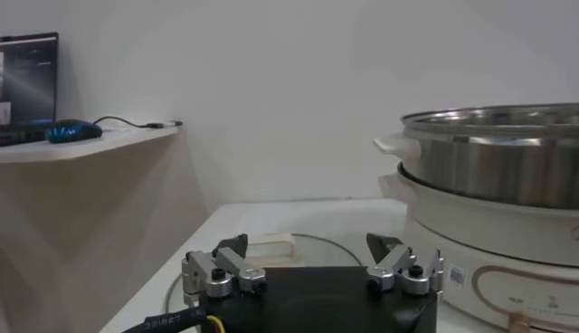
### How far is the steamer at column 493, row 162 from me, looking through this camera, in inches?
about 10.6 inches

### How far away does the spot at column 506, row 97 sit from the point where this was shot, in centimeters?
about 66.3 centimeters

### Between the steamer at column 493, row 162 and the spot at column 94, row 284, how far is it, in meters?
about 1.047 meters

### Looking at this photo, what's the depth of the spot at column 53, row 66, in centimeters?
about 72.5 centimeters

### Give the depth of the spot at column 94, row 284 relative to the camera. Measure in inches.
about 34.6 inches

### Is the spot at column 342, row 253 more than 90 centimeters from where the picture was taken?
no

